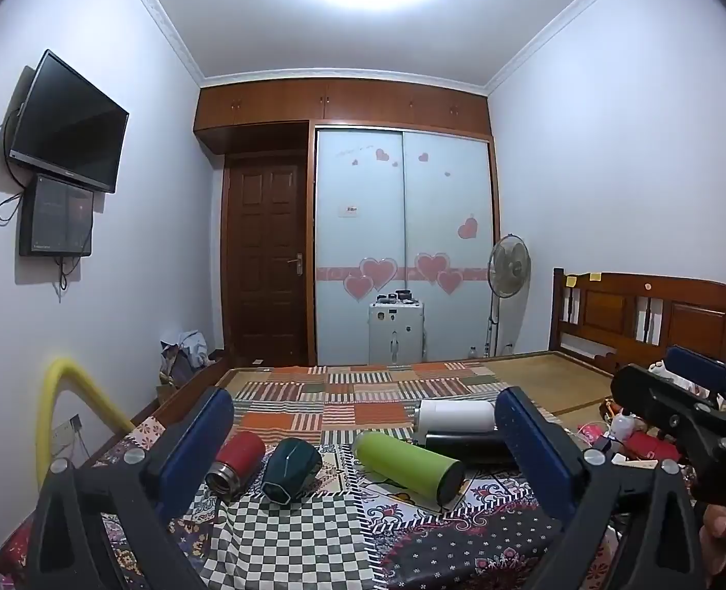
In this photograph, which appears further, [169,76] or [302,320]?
[302,320]

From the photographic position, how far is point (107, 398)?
107.9cm

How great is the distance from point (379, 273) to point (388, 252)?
0.17m

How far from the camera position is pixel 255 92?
6.968ft

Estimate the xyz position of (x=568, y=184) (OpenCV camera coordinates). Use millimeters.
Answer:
(1231, -671, 1525)

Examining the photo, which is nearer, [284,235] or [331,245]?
[331,245]

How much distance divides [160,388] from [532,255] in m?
2.65

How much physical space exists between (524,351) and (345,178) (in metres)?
1.89

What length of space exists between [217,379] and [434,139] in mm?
2334

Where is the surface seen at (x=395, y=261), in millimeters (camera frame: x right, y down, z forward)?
(247, -254, 2404)

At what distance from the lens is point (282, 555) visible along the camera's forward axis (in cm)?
25.4

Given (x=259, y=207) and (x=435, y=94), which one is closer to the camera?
(x=435, y=94)

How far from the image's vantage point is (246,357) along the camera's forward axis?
2.92 m

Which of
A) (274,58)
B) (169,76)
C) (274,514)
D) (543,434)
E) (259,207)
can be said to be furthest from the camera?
(259,207)

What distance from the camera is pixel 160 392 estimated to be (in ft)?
5.27

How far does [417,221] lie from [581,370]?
1608 mm

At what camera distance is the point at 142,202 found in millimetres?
1503

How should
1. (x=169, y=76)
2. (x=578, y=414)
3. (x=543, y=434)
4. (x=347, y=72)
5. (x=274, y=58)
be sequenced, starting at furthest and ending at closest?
(x=347, y=72) → (x=274, y=58) → (x=169, y=76) → (x=578, y=414) → (x=543, y=434)

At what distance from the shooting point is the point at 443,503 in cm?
33.9

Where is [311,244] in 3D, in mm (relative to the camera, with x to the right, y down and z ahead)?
(-380, -372, 2305)

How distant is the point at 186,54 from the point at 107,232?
1526 mm

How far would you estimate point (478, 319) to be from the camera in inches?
97.66

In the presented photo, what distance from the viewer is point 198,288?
8.165ft
